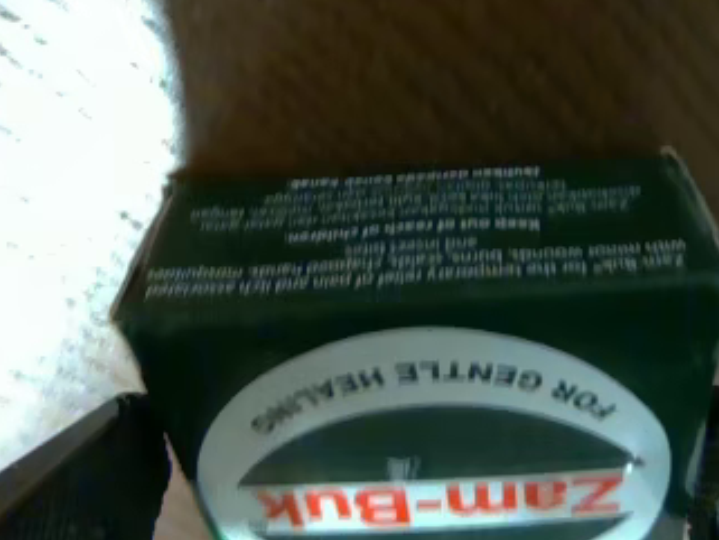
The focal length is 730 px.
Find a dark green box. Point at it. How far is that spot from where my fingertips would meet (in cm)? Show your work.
Where the fingertips would meet: at (399, 427), depth ≈ 9.5 cm
Dark green box: at (424, 337), depth ≈ 7.3 cm
Ahead = object depth - fingertip depth = 7.3 - 9.5 = -2.2 cm
Right of the fingertips ≈ 0.3 cm
Down from the fingertips ≈ -1.7 cm
Total distance = √(ahead² + right² + down²) = √((-2.2)² + 0.3² + (-1.7)²) = 2.8 cm
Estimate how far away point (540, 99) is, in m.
0.088
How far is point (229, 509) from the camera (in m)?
0.085
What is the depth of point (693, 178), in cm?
9.4
